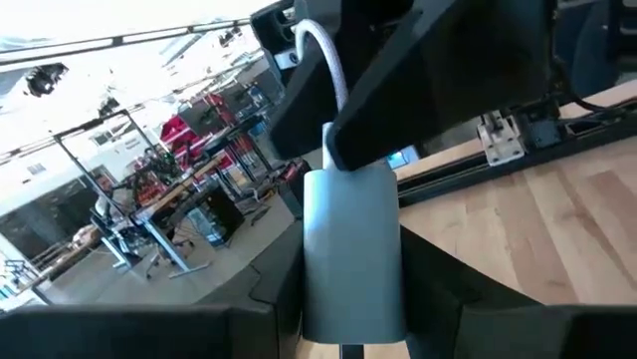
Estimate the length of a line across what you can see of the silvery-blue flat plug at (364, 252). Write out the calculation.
Actual size ≈ 2.6 cm
Edges: (305, 256), (400, 251)
Size in pixels = √((400 − 305)² + (256 − 251)²) = 95 px
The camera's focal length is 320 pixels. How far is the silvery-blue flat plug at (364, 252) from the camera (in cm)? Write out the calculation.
Depth = focal length × actual size / size in pixels = 320 × 2.6 / 95 = 8.8 cm
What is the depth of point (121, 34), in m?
3.569
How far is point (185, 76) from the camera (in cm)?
465.6
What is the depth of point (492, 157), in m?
0.510
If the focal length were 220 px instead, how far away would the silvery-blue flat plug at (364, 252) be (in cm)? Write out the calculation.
Depth = focal length × actual size / size in pixels = 220 × 2.6 / 95 = 6.0 cm
